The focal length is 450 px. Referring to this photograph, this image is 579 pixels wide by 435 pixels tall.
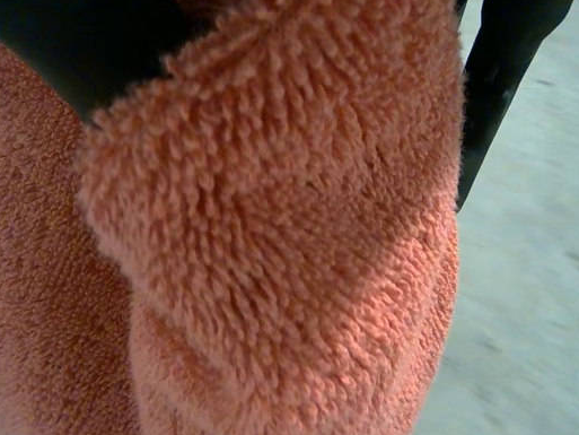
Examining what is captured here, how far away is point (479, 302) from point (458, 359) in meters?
0.076

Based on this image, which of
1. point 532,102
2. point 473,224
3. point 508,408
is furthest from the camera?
point 532,102

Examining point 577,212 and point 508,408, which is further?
point 577,212

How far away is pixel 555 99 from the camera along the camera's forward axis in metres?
0.690

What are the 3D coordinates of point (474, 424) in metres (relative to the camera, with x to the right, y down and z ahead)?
(0.193, 0.215, 0.460)

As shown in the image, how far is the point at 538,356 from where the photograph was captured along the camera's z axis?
50.0 cm

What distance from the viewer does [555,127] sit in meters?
0.665

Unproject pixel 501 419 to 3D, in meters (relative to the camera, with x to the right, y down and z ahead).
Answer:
(0.224, 0.213, 0.465)

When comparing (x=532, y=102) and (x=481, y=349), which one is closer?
(x=481, y=349)

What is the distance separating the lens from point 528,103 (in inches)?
26.84

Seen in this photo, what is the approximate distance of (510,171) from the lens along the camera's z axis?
615mm

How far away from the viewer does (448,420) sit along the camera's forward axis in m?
0.459

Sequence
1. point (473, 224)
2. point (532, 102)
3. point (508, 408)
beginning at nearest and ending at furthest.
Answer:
point (508, 408) → point (473, 224) → point (532, 102)

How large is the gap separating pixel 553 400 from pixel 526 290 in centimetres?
12.4

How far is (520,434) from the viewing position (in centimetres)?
46.0

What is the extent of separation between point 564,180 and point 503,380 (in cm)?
31.2

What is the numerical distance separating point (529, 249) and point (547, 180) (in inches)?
4.76

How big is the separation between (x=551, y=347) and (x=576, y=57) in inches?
20.52

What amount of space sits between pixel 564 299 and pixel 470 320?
0.132m

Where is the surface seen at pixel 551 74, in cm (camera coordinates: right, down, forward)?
(43.3, -23.7, 71.4)

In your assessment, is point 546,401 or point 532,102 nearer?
point 546,401

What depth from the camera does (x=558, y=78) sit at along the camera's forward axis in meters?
0.711

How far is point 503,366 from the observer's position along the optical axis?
19.32 inches
